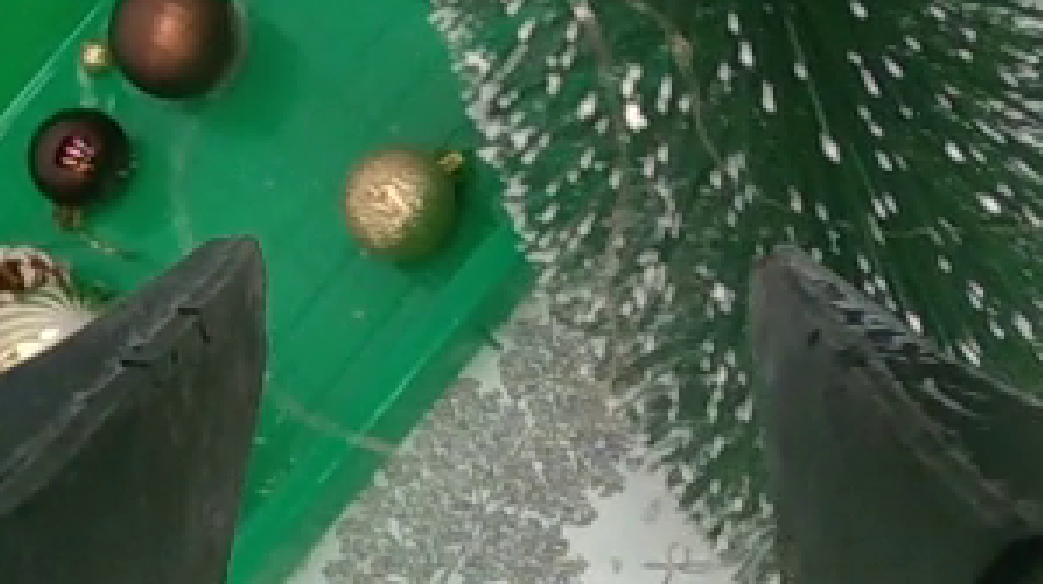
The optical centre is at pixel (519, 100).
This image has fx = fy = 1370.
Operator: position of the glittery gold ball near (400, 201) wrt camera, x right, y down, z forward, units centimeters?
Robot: [-3.8, 3.2, 43.8]
